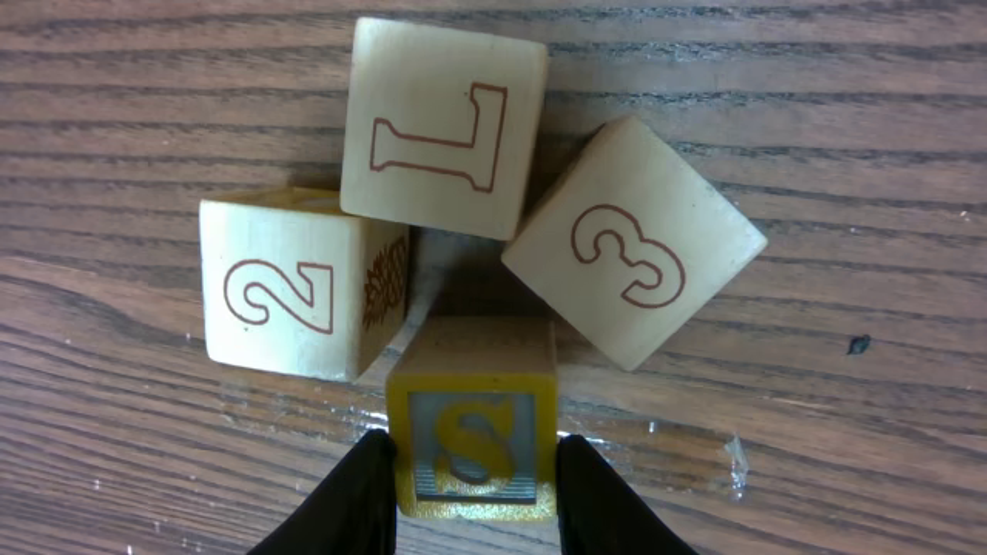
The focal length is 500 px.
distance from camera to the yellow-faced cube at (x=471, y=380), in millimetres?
~85 mm
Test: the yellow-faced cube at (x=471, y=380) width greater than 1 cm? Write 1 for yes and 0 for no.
1
